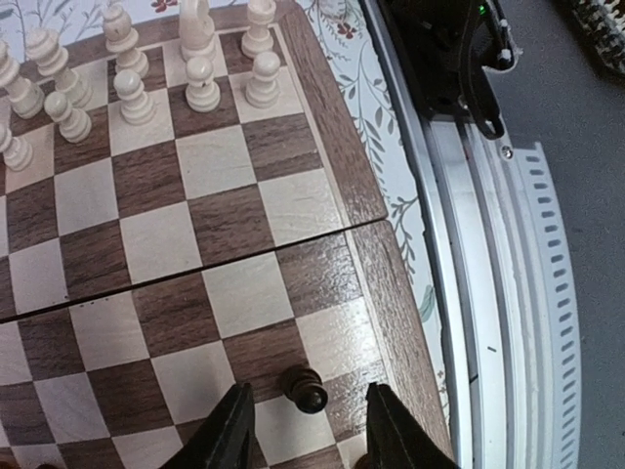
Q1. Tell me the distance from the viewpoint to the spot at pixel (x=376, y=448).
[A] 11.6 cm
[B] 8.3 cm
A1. [B]

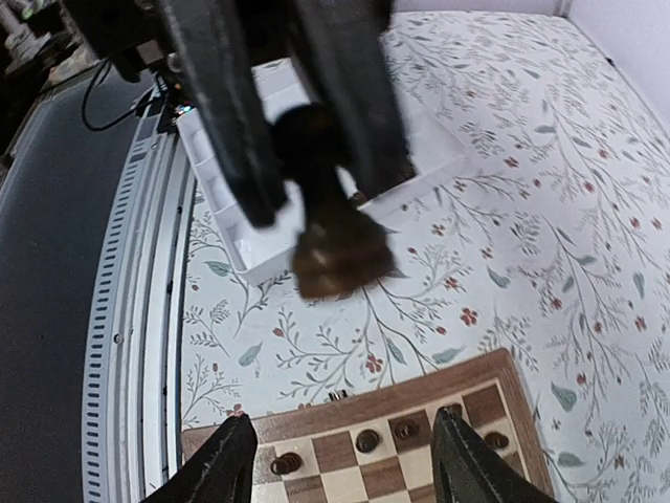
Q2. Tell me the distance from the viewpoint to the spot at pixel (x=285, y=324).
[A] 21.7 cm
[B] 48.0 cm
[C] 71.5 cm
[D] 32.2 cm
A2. [D]

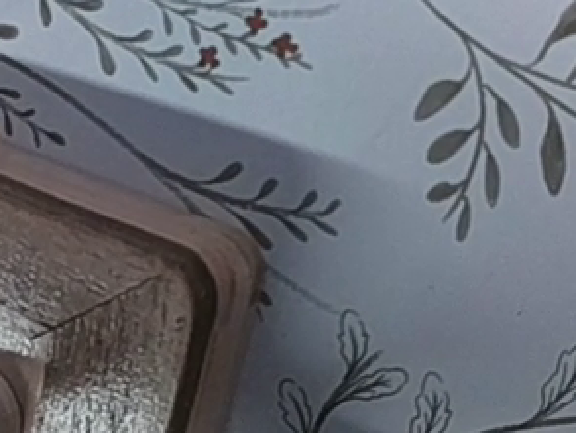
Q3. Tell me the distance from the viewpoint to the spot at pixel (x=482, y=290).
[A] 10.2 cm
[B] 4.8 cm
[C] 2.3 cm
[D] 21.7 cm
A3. [A]

